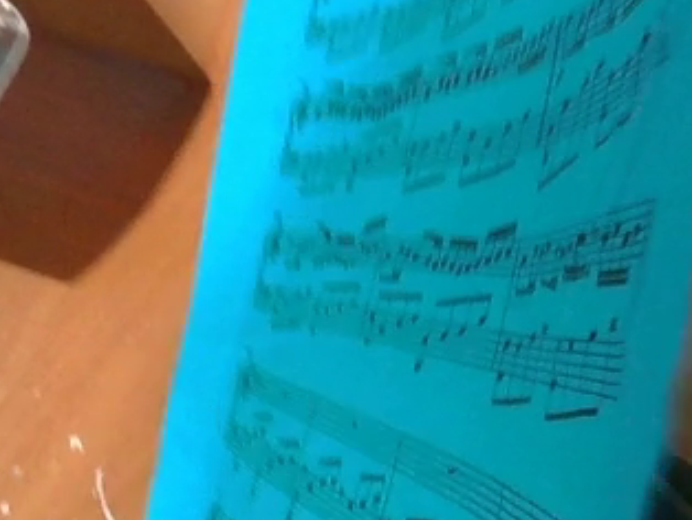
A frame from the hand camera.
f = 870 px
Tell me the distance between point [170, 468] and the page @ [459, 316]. 4.7 in
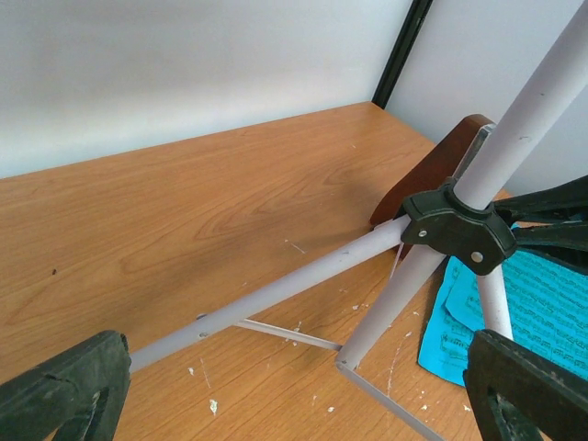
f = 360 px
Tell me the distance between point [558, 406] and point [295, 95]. 27.8 in
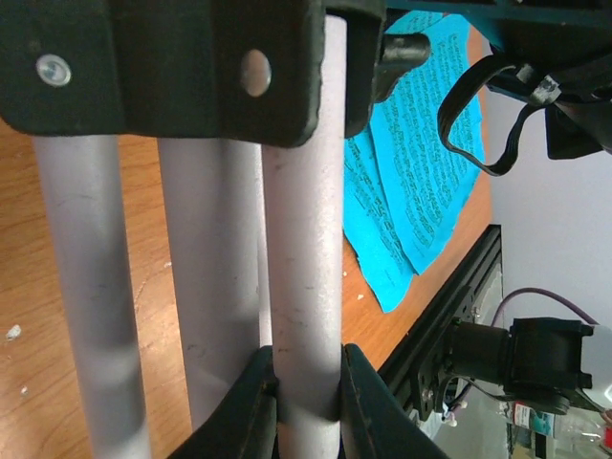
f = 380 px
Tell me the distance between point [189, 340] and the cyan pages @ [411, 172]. 13.0 in
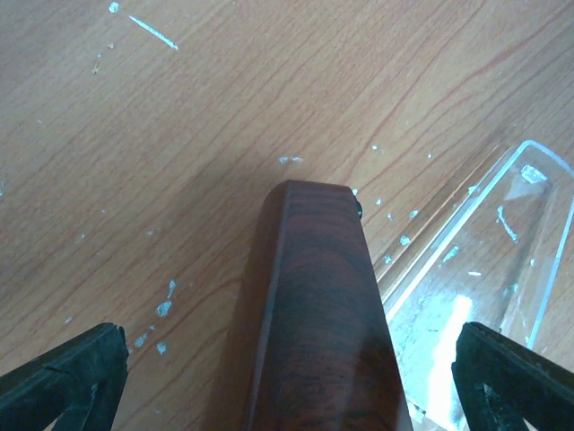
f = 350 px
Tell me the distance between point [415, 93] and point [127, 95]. 5.3 in
